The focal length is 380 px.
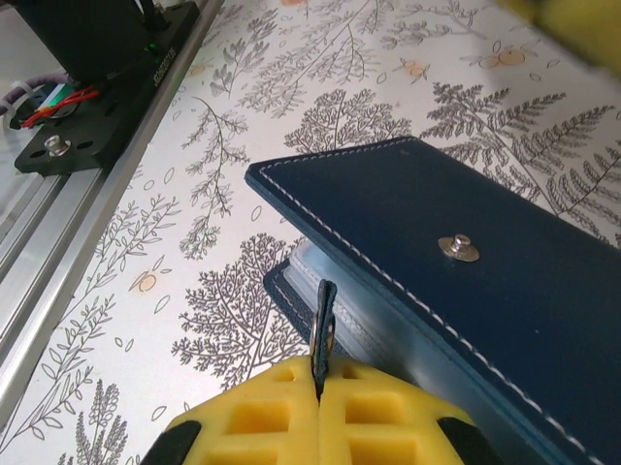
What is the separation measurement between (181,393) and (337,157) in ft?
0.29

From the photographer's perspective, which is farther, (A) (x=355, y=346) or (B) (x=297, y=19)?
(B) (x=297, y=19)

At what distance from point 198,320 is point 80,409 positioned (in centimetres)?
4.8

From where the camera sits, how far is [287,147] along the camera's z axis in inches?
7.13

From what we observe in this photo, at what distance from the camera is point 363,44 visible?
222mm

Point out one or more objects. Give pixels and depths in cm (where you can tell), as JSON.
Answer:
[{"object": "leather strap", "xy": [324, 315], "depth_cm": 8.6}, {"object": "card holder", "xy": [466, 281]}]

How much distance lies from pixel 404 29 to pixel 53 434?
25.1cm

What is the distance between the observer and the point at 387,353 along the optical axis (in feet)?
0.34

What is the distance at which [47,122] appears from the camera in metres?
0.25

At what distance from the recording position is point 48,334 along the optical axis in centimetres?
15.0

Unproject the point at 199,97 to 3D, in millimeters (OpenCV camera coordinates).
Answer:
(-71, -84, 236)

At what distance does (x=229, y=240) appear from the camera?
155mm

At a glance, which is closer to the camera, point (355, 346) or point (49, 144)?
point (355, 346)

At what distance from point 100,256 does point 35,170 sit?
0.10 metres

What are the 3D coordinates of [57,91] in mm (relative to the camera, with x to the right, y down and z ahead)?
(-195, -108, 286)

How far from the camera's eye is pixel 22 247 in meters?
0.19

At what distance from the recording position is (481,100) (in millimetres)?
166

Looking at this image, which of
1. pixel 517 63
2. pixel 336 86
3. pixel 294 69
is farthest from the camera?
pixel 294 69
